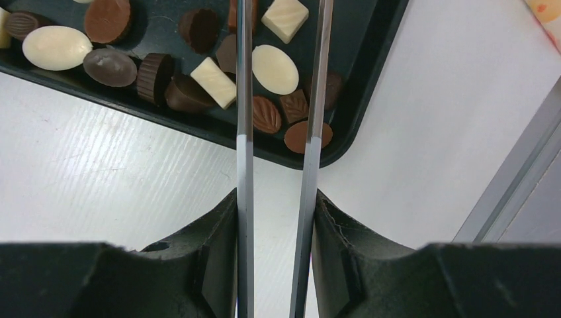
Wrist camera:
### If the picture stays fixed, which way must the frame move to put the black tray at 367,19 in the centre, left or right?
Right.

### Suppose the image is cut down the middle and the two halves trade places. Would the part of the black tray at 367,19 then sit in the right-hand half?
No.

